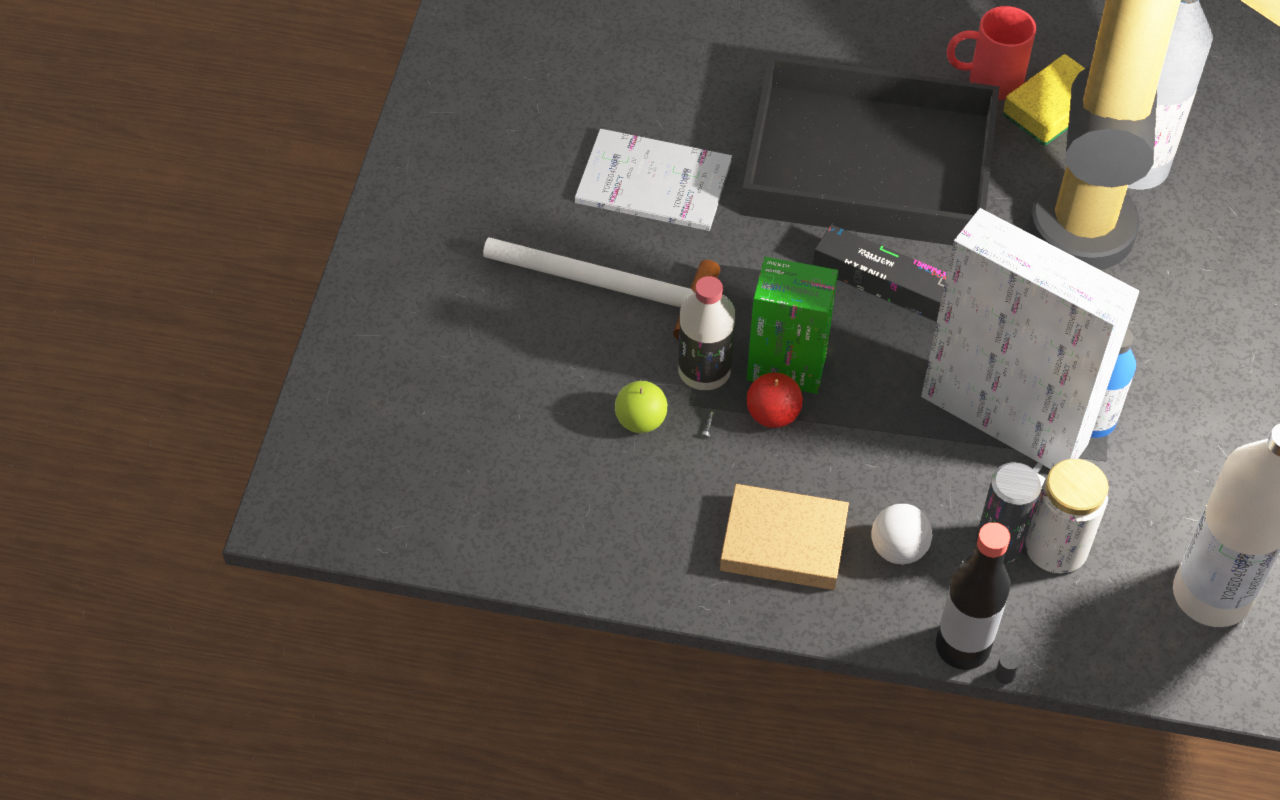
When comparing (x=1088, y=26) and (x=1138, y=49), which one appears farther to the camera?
(x=1088, y=26)

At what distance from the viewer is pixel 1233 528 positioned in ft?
6.966

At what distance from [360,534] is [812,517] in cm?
50.6

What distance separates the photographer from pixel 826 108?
2700 mm

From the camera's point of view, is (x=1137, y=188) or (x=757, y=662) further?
(x=757, y=662)

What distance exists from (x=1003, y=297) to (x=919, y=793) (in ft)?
3.118

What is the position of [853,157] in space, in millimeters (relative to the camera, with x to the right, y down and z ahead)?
(272, -309, 2652)

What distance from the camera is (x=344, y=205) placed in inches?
137.94

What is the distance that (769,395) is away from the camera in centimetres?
237.4

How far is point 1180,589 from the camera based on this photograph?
2.273 meters

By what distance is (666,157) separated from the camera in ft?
8.661

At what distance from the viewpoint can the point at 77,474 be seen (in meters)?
3.195

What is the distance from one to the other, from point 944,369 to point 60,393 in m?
1.553

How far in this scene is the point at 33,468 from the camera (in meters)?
3.200

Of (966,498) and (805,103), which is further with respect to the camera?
(805,103)

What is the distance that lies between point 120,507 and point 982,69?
1447 millimetres

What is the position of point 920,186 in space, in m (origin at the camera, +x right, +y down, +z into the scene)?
(0.354, -0.270, 2.625)

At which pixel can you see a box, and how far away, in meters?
(784, 536), 2.303 meters
